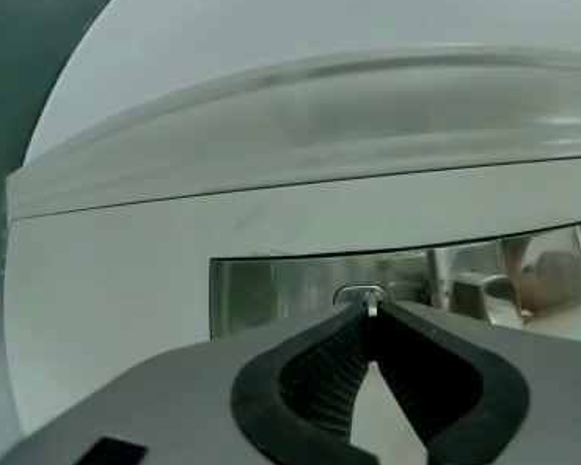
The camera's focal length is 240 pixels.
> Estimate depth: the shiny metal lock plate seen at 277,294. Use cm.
about 18.2 centimeters
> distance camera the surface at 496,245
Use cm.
about 12.6 centimeters
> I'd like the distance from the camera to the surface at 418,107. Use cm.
about 14.9 centimeters
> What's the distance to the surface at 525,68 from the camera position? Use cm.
about 10.5 centimeters
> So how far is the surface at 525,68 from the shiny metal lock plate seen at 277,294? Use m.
about 0.284 meters
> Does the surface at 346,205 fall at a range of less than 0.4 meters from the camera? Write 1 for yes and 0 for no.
1
